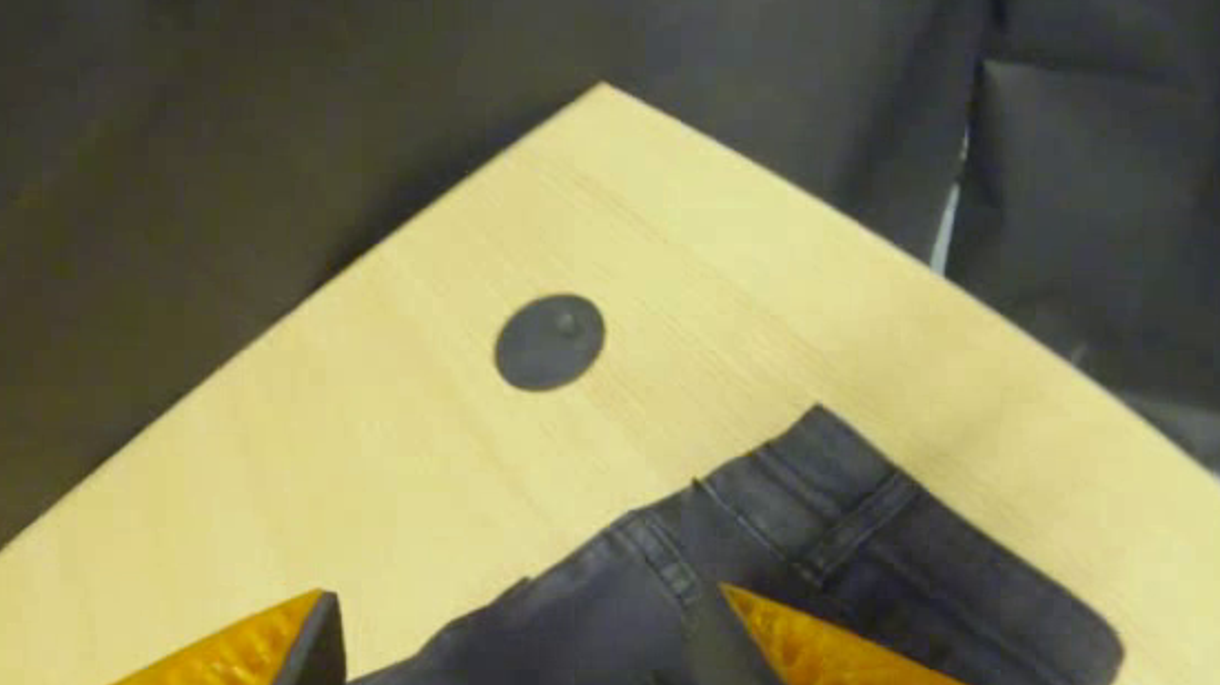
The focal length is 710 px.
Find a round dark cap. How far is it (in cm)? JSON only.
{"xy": [549, 342], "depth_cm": 33.6}
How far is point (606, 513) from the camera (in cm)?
26.6
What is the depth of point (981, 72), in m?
0.57
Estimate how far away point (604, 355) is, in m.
0.32
